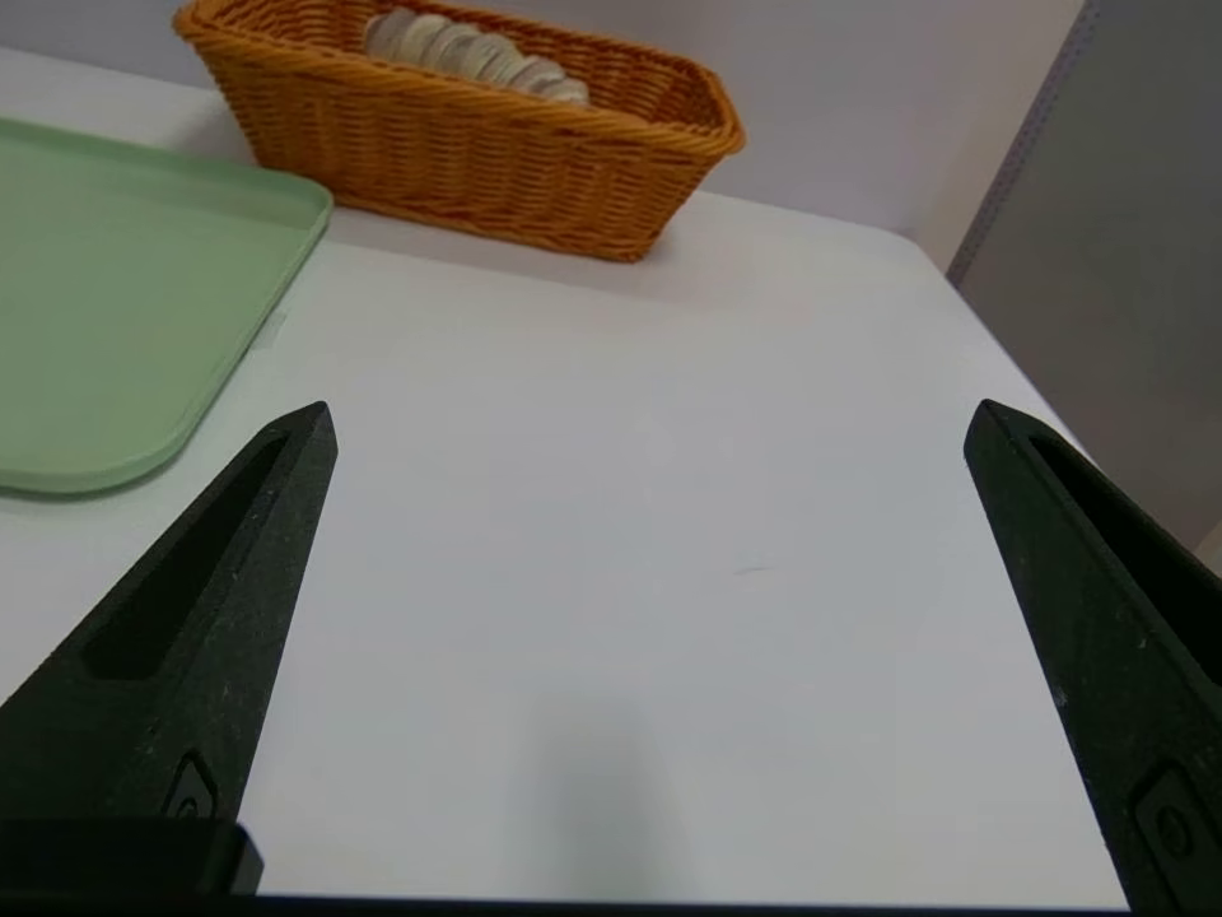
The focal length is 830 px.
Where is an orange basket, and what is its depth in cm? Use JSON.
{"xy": [469, 142], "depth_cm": 42.2}
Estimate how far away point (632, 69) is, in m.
0.55
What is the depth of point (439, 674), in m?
0.23
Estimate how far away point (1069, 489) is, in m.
0.10
